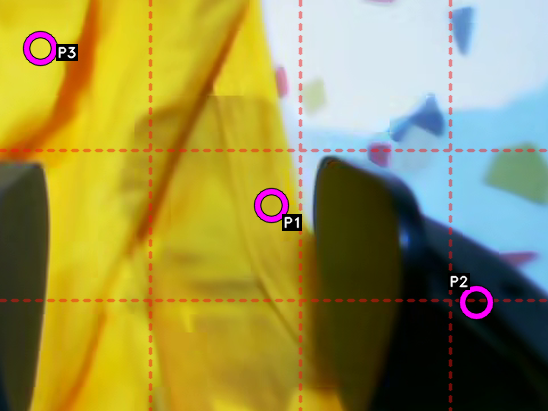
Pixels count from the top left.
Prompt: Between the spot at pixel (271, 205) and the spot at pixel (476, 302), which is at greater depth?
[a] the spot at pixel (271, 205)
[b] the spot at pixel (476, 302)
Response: [a]

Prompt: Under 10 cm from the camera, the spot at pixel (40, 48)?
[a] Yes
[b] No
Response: [b]

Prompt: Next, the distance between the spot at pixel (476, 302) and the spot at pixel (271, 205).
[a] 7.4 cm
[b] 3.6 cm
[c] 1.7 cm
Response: [a]

